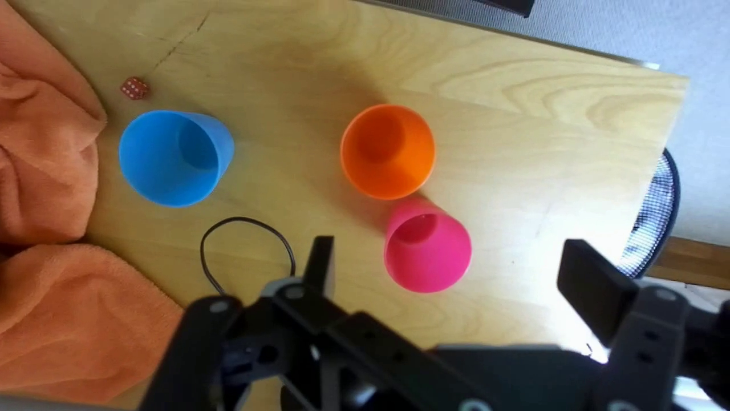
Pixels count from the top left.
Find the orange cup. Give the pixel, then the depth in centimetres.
x=390, y=153, 41.4 centimetres
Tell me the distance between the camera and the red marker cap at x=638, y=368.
I don't see any red marker cap in this image.
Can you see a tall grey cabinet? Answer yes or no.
no
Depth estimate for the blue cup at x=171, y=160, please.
38.8 centimetres
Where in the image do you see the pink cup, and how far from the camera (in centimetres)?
x=430, y=253, 42.0 centimetres
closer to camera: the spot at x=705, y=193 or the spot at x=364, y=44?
the spot at x=364, y=44
